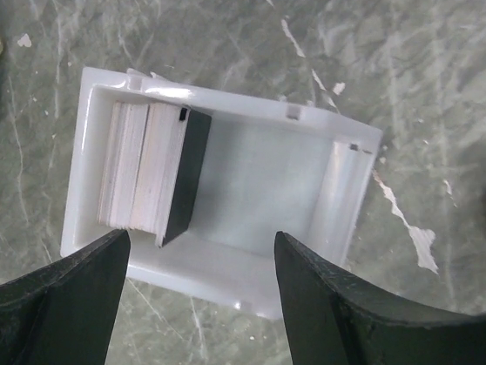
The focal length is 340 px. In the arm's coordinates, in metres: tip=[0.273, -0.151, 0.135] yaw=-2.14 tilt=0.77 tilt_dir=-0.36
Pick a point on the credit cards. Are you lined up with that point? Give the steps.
Credit cards: at (151, 177)
Going straight down, the gripper lands at: (250, 202)
Offset right in the image ≈ -0.058 m
Offset up in the image ≈ 0.022 m
Image right, in the arm's axes = (cos(yaw), sin(yaw)) = (cos(-2.14), sin(-2.14)) = (-0.539, -0.842)
Image up, in the arm's axes = (-sin(yaw), cos(yaw)) = (0.842, -0.539)
Move = offset right × image right + offset up × image up = -0.058 × (-0.539, -0.842) + 0.022 × (0.842, -0.539) = (0.050, 0.037) m
Target = tip + move = (0.273, -0.151) + (0.050, 0.037) = (0.323, -0.114) m
Length of the move = √(0.050² + 0.037²) = 0.062 m
Lined up (within 0.02 m)? 0.062 ≥ 0.02, so no
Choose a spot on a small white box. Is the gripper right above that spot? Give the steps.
Small white box: at (225, 277)
Going straight down, the gripper lands at: (250, 202)
Offset right in the image ≈ -0.009 m
Offset up in the image ≈ -0.040 m
Image right, in the arm's axes = (cos(yaw), sin(yaw)) = (cos(-2.14), sin(-2.14)) = (-0.539, -0.842)
Image up, in the arm's axes = (-sin(yaw), cos(yaw)) = (0.842, -0.539)
Move = offset right × image right + offset up × image up = -0.009 × (-0.539, -0.842) + (-0.040) × (0.842, -0.539) = (-0.029, 0.029) m
Target = tip + move = (0.273, -0.151) + (-0.029, 0.029) = (0.244, -0.122) m
Length of the move = √((-0.029)² + 0.029²) = 0.041 m
Lined up (within 0.02 m)? 0.041 ≥ 0.02, so no
